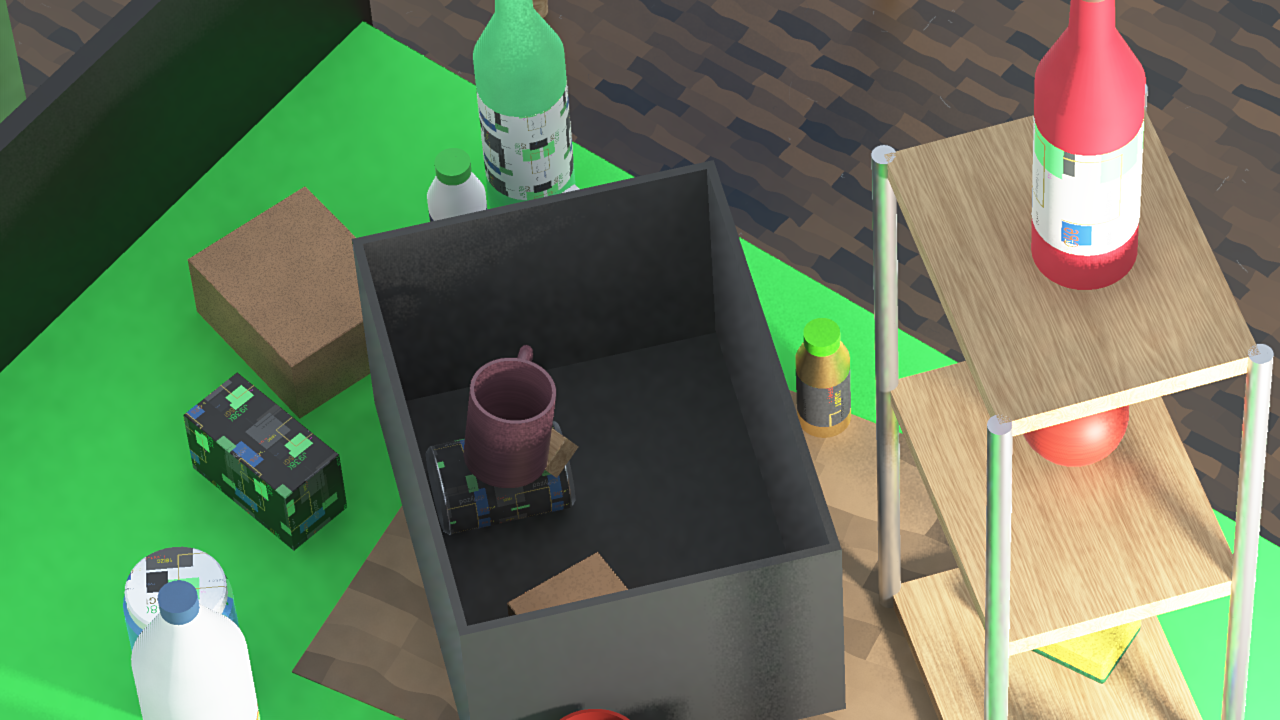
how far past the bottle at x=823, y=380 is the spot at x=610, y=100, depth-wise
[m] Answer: approx. 1.3 m
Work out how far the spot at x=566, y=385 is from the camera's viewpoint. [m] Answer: approx. 4.5 m
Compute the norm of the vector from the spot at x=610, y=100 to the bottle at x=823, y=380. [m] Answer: approx. 1.4 m
